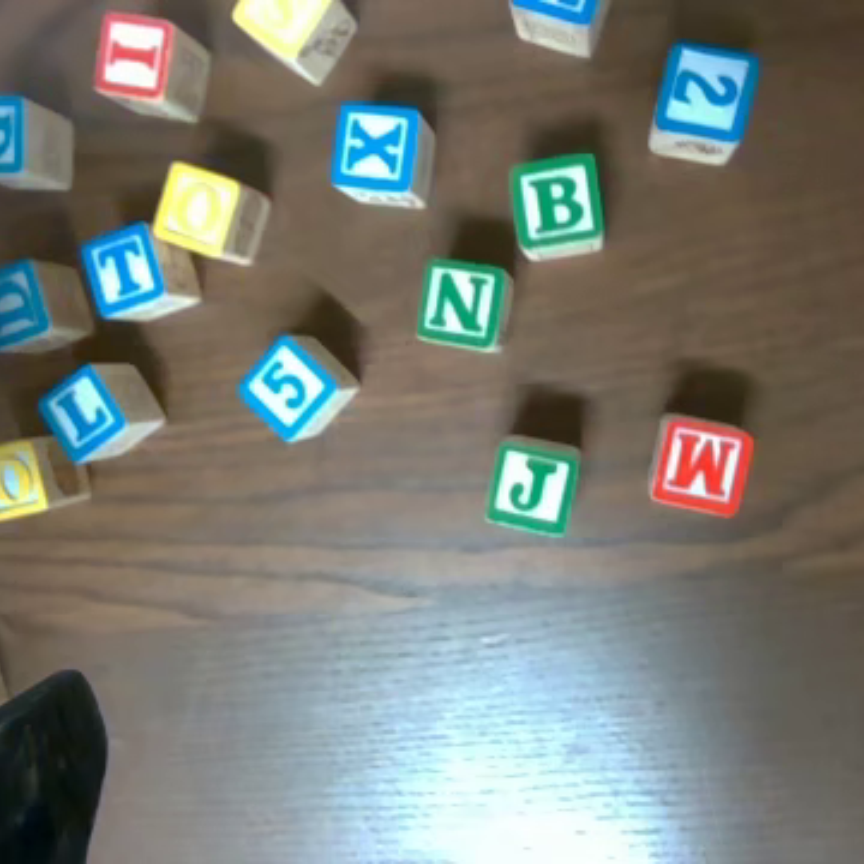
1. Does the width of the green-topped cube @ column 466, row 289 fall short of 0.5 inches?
Nope.
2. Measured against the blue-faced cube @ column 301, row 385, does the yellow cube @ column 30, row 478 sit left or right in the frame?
left
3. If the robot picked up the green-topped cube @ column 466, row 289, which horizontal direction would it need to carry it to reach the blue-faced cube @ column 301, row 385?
left
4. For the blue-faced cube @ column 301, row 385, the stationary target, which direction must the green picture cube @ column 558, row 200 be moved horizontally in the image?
left
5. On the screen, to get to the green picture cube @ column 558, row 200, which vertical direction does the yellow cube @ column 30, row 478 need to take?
up
